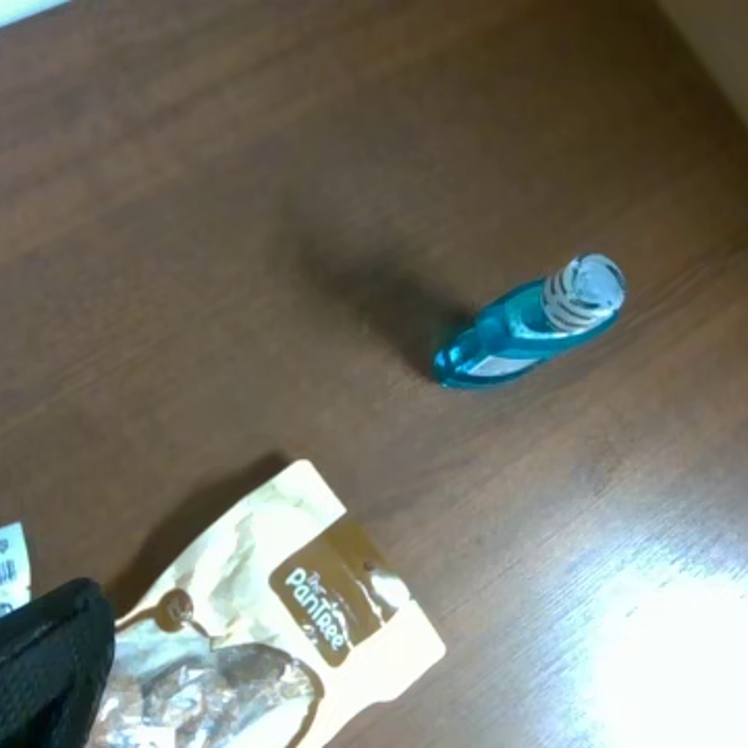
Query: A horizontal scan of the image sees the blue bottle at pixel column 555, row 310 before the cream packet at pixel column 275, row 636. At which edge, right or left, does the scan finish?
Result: Left
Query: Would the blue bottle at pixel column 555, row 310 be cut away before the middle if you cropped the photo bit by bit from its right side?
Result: Yes
